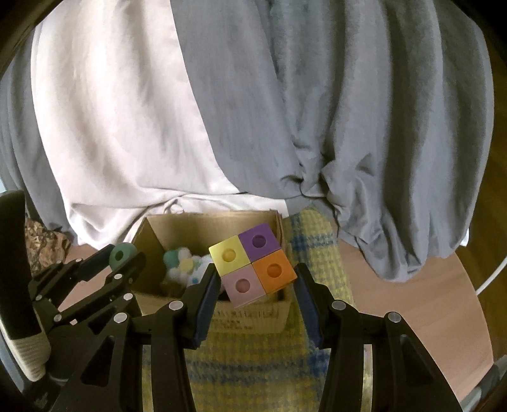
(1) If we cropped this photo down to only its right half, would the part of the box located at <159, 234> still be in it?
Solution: no
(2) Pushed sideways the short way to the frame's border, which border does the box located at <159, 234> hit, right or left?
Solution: left
